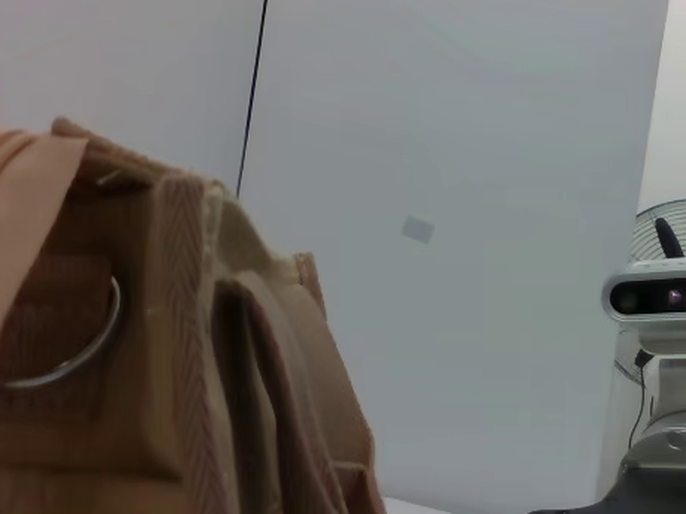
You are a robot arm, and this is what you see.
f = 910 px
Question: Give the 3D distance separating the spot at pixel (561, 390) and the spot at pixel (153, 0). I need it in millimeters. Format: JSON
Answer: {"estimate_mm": 505}

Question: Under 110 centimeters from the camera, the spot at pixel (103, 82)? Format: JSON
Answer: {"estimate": true}

